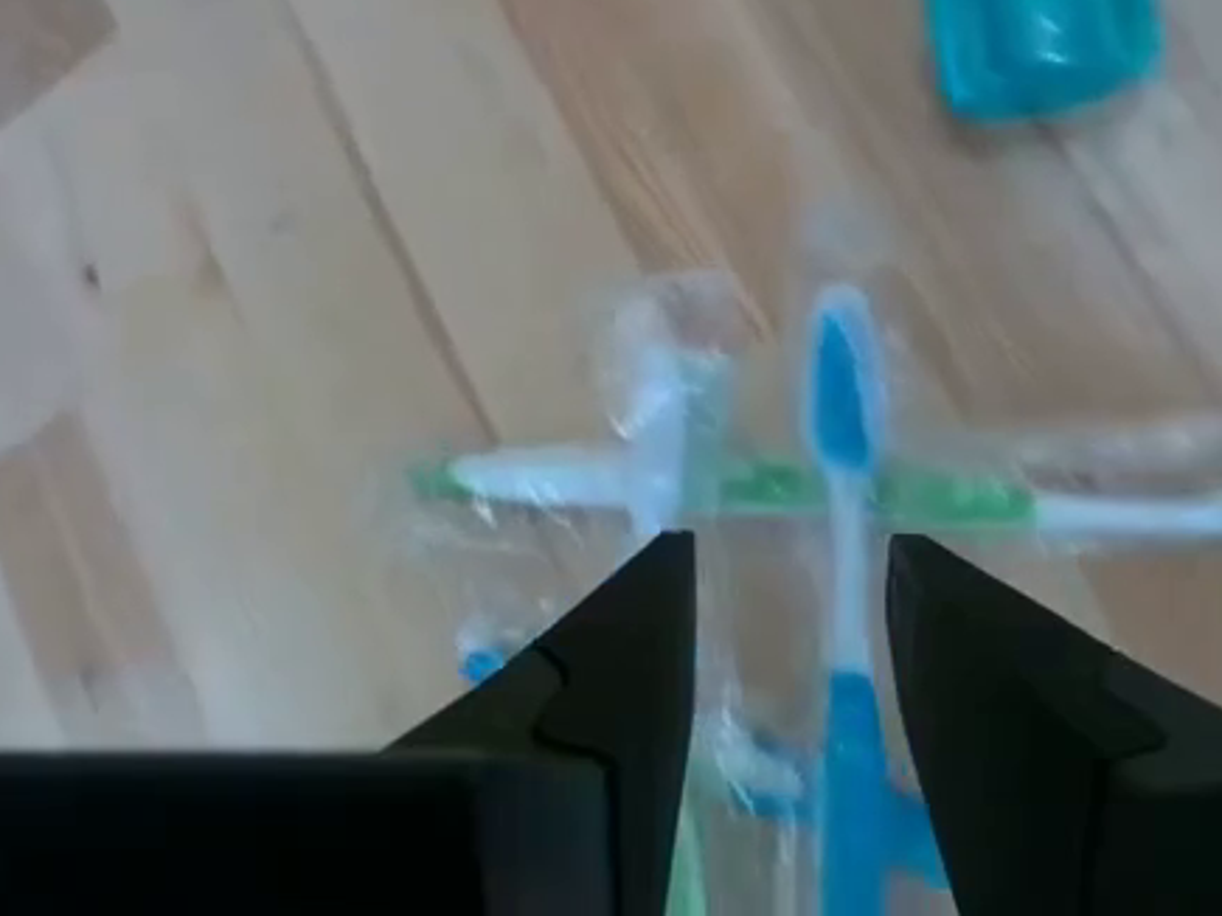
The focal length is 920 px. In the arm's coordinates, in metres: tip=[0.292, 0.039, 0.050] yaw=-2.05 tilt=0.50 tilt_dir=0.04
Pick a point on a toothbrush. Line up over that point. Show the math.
Toothbrush: pixel (846, 397)
Going straight down, the gripper lands at: (852, 541)
Gap right in the picture ≈ 0.000 m
Gap up in the picture ≈ 0.027 m
Picture right, in the arm's axes = (cos(yaw), sin(yaw)) = (cos(-2.05), sin(-2.05)) = (-0.461, -0.887)
Picture up, in the arm's axes = (-sin(yaw), cos(yaw)) = (0.887, -0.461)
Move = gap right * picture right + gap up * picture up = 0.000 * (-0.461, -0.887) + 0.027 * (0.887, -0.461) = (0.024, -0.012) m
New position = tip + move = (0.292, 0.039) + (0.024, -0.012) = (0.316, 0.027) m
Length of the move = sqrt(0.024^2 + (-0.012)^2) = 0.027 m
Lined up before the move (within 0.02 m)? 0.027 >= 0.02, so no
